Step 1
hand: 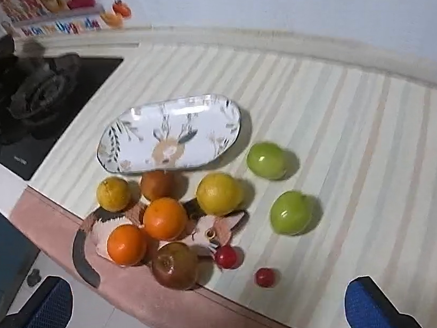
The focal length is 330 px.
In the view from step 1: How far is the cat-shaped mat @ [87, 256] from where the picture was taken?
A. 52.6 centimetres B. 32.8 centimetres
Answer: A
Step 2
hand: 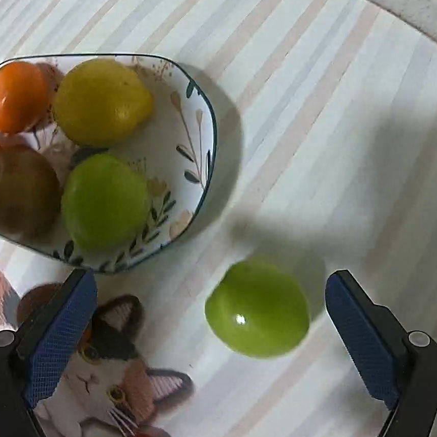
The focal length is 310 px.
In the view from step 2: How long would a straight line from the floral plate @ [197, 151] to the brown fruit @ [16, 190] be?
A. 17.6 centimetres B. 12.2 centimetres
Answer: B
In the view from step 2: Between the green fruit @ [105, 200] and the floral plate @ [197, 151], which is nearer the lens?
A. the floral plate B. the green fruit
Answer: B
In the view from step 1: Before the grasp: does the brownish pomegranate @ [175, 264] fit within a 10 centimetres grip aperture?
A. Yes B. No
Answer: A
